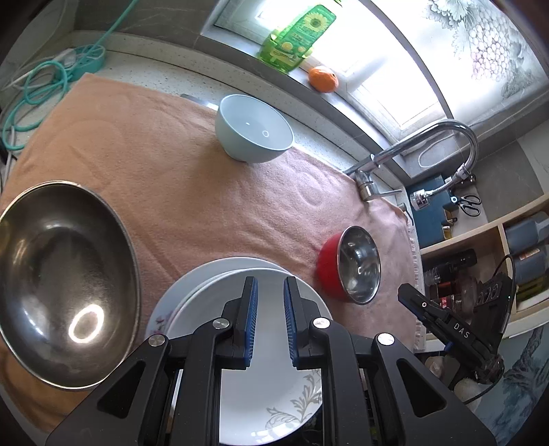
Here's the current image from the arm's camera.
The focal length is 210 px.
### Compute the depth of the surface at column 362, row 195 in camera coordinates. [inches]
17 in

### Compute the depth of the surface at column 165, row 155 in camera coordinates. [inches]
9 in

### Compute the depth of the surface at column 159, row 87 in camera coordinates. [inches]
11 in

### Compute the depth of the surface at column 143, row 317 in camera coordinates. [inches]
6 in

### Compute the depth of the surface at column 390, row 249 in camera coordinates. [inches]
17 in

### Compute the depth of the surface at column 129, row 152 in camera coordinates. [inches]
8 in

